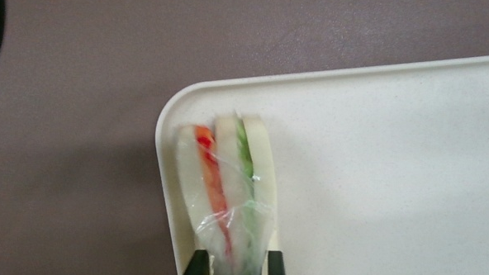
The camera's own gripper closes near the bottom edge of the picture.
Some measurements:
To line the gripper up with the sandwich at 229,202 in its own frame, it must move 0.036 m up.
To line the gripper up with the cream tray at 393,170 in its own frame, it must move 0.041 m up.
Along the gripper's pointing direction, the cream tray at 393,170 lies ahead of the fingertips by 0.050 m.
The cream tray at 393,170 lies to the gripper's right.
